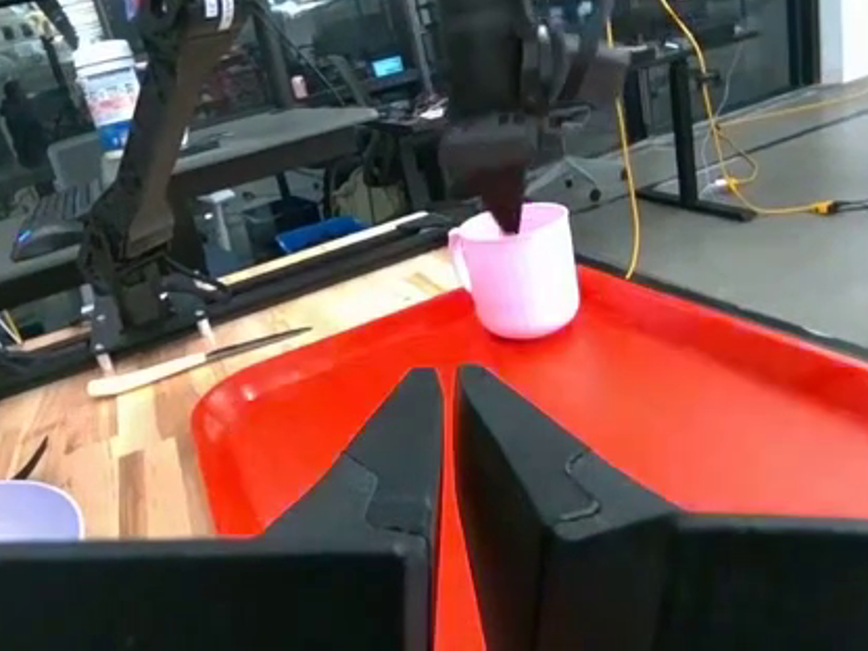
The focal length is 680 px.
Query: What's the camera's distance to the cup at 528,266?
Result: 51cm.
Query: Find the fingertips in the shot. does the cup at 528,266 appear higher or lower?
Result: Higher.
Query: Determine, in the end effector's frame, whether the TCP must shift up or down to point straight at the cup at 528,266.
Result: Down.
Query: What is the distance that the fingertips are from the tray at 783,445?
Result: 33cm.
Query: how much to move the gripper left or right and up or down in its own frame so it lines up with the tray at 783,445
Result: Right 21cm / down 15cm.
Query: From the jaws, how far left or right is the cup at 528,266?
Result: Right 10cm.
